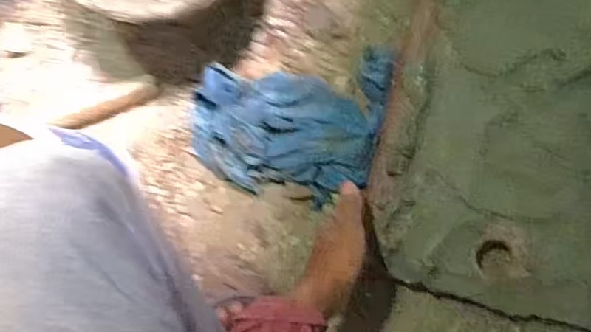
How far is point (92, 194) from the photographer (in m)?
0.331

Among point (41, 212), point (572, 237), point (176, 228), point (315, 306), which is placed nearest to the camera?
point (41, 212)

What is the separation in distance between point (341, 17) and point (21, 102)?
431 mm

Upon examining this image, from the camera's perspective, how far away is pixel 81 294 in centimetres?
33.1

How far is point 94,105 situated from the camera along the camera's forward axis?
2.231 feet

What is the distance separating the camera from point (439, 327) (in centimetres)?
64.4

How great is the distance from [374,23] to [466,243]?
0.966 ft

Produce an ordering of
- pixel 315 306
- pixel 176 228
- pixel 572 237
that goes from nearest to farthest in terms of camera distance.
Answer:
pixel 315 306 < pixel 572 237 < pixel 176 228

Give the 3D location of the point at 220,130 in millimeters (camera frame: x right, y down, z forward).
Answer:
(-89, -42, 637)

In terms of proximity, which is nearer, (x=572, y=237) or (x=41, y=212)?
(x=41, y=212)

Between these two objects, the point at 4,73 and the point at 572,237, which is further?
the point at 4,73

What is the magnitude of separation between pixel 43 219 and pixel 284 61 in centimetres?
41.1

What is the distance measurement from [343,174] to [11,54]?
470mm

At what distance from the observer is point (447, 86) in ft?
2.005

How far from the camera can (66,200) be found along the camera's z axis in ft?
1.039

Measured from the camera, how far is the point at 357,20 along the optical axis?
2.248 feet

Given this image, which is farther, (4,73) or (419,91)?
(4,73)

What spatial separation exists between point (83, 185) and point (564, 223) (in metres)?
0.510

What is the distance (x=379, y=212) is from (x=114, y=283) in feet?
1.137

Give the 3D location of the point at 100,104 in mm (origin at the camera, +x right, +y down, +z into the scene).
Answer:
(-247, -78, 680)

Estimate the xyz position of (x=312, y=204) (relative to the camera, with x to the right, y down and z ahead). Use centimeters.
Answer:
(2.1, 4.7, 65.5)

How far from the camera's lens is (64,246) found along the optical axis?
318 millimetres

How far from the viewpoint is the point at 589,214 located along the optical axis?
59.1cm
